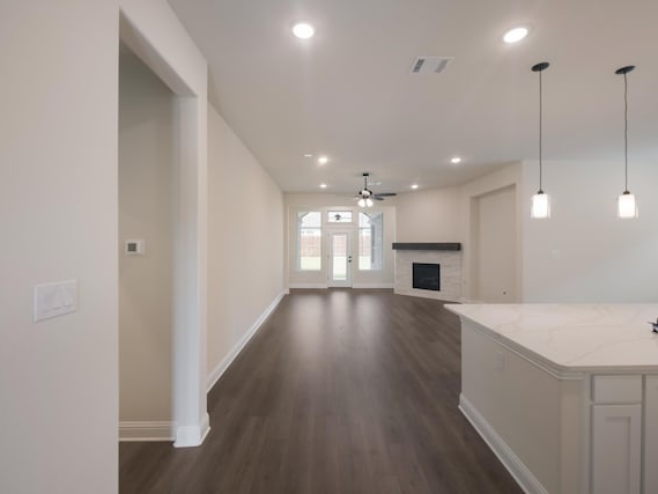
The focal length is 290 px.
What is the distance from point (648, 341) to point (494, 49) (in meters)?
2.13

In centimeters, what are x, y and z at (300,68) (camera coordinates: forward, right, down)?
(238, -24, -144)

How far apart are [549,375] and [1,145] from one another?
2351mm

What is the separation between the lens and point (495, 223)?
252 inches

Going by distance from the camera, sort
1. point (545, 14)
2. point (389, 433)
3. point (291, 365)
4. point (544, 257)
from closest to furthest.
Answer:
point (545, 14) → point (389, 433) → point (291, 365) → point (544, 257)

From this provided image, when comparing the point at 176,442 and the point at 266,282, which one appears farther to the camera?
the point at 266,282

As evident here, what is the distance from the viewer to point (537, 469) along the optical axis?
163cm

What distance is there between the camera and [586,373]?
1.39 m

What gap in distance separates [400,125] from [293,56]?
1.77m

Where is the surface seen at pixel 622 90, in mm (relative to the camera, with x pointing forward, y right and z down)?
(2801, 2764, -1471)

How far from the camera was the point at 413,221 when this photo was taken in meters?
8.29

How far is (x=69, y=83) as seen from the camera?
40.0 inches

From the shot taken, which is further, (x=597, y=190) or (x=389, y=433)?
(x=597, y=190)

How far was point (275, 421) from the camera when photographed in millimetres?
2385

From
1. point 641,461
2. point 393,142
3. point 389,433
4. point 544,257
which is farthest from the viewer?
point 544,257

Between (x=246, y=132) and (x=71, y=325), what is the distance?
324cm

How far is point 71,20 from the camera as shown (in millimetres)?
1021

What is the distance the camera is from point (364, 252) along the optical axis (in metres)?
8.95

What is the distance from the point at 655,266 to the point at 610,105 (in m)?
3.95

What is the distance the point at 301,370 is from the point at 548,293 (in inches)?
181

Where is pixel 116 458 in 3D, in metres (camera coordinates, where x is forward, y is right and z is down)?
(1.23, -0.89, 0.89)

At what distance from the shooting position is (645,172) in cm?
529

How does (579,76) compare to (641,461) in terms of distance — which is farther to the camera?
(579,76)
